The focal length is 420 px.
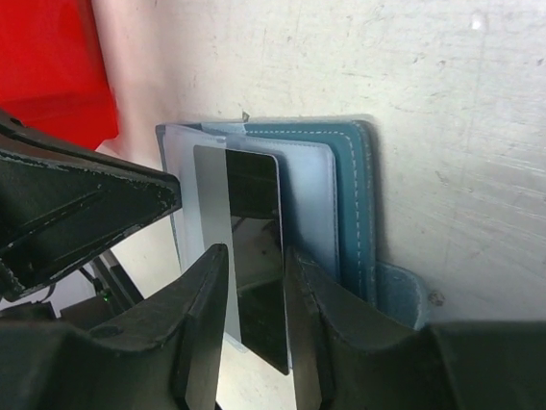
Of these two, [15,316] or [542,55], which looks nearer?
[542,55]

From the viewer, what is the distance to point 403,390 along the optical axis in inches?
1.64

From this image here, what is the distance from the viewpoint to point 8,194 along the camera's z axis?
0.560ft

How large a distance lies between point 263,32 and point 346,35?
3.8cm

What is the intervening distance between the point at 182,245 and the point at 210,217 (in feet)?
0.174

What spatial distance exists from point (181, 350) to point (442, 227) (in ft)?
0.226

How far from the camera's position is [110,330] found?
72mm

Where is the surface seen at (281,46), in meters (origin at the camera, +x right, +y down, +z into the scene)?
(0.003, -0.050, 0.133)

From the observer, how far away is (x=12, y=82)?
257 mm

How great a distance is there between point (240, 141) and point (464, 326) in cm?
12.9

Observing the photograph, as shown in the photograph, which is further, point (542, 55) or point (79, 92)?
point (79, 92)

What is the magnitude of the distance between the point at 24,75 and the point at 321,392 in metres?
0.276

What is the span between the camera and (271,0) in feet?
0.427

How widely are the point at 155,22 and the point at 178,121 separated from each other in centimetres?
5.0

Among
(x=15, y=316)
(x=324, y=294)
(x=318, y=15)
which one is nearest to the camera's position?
(x=324, y=294)

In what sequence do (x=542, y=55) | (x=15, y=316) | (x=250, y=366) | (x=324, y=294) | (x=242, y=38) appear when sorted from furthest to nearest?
1. (x=15, y=316)
2. (x=250, y=366)
3. (x=242, y=38)
4. (x=324, y=294)
5. (x=542, y=55)

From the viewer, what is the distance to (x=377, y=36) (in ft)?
0.337

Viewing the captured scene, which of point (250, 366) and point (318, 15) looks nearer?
point (318, 15)

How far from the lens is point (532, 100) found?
7.9 cm

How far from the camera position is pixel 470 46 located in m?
0.085

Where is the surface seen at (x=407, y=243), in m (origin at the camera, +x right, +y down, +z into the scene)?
(0.036, 0.010, 0.113)

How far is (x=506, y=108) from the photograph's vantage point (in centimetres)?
8.3

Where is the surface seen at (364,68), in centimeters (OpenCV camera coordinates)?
(2.4, -3.5, 10.8)
